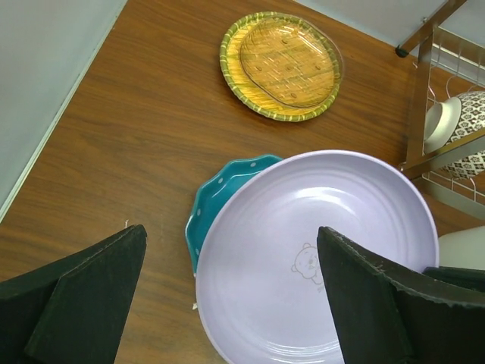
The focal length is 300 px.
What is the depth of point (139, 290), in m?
0.32
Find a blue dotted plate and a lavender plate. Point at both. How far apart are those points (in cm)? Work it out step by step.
Blue dotted plate: at (216, 191), depth ≈ 35.4 cm
Lavender plate: at (265, 312), depth ≈ 23.6 cm
Difference in the image plane ≈ 10.8 cm
Depth difference = 35.4 - 23.6 = 11.8 cm
Total distance = sqrt(difference in the image plane^2 + depth difference^2) = sqrt(10.8^2 + 11.8^2) = 16.0 cm
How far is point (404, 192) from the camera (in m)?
0.23
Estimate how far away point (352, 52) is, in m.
0.48
